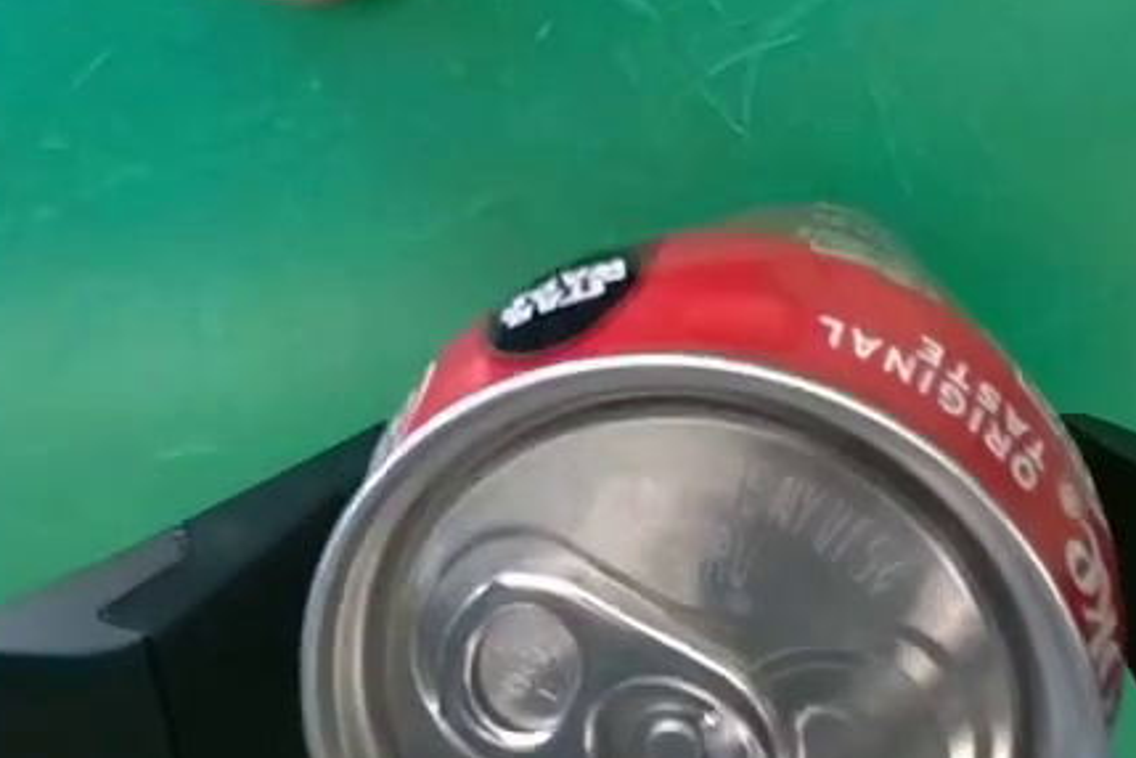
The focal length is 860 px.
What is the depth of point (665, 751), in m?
0.07
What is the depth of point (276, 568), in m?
0.07
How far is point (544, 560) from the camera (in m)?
0.07
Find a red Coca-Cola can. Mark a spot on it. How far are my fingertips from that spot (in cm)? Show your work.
Where the fingertips would meet: at (761, 464), depth ~ 10.9 cm
Red Coca-Cola can: at (721, 565), depth ~ 6.9 cm
Forward = object depth - fingertip depth = 6.9 - 10.9 = -4.0 cm
Right of the fingertips ~ -0.7 cm
Down from the fingertips ~ 0.1 cm
Total distance = sqrt(forward**2 + right**2 + down**2) = sqrt((-4.0)**2 + (-0.7)**2 + 0.1**2) = 4.1 cm
